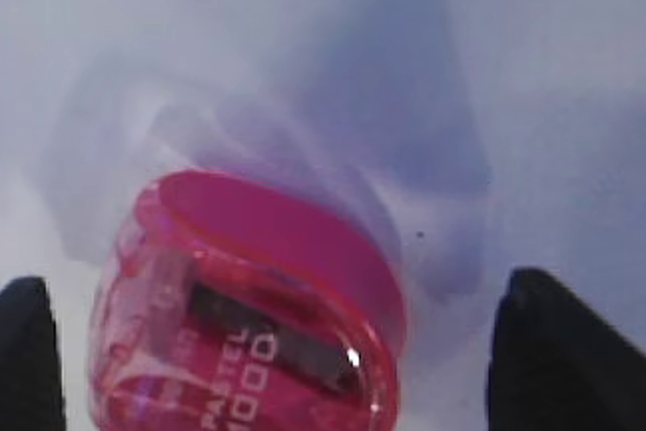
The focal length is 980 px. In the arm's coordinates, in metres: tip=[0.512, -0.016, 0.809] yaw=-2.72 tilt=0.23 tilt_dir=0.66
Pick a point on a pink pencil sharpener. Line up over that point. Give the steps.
Pink pencil sharpener: pixel (244, 360)
Spot straight below the gripper: (267, 301)
Error right in the image ≈ -0.002 m
Error up in the image ≈ -0.006 m
Image right, in the arm's axes = (cos(yaw), sin(yaw)) = (cos(-2.72), sin(-2.72)) = (-0.912, -0.409)
Image up, in the arm's axes = (-sin(yaw), cos(yaw)) = (0.409, -0.912)
Move = error right × image right + error up × image up = -0.002 × (-0.912, -0.409) + (-0.006) × (0.409, -0.912) = (-0.001, 0.006) m
Goal = tip + move = (0.512, -0.016) + (-0.001, 0.006) = (0.511, -0.010) m
Length of the move = √((-0.001)² + 0.006²) = 0.006 m
Lined up to begin with (within 0.02 m)? 0.006 < 0.02, so yes
